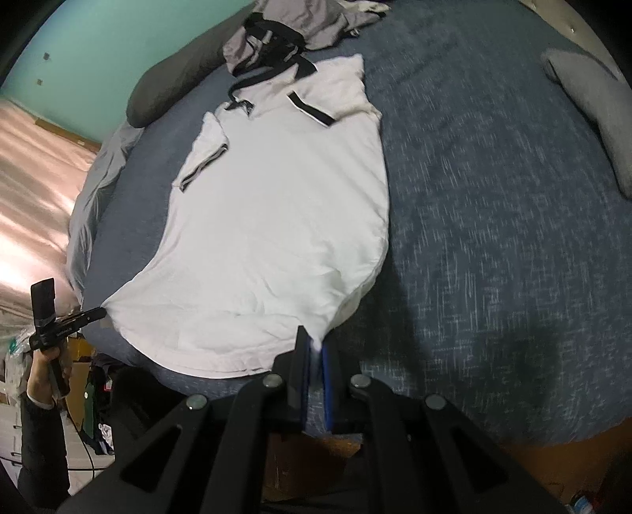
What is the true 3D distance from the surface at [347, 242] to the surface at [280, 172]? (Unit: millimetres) 175 mm
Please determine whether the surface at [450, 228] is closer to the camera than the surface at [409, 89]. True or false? True
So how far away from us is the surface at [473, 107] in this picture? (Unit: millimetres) 234 mm
